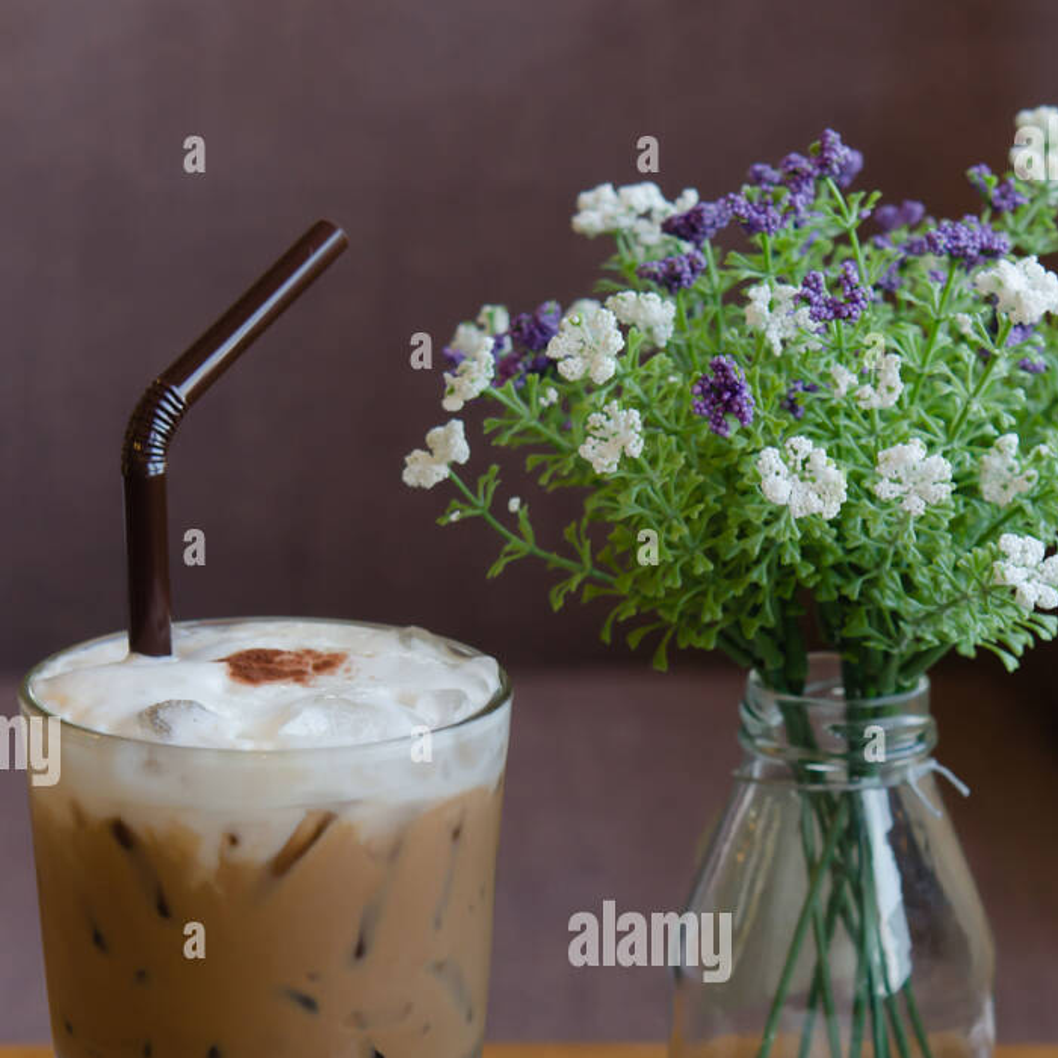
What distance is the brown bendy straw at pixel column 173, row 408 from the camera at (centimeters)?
Around 61.3 centimeters.
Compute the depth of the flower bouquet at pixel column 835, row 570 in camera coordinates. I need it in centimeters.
Around 63.0 centimeters.
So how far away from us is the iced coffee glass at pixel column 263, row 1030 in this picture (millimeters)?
Around 607 millimeters.
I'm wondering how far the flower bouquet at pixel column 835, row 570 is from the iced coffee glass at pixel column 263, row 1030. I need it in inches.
Around 5.0 inches.
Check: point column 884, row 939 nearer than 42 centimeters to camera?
No.
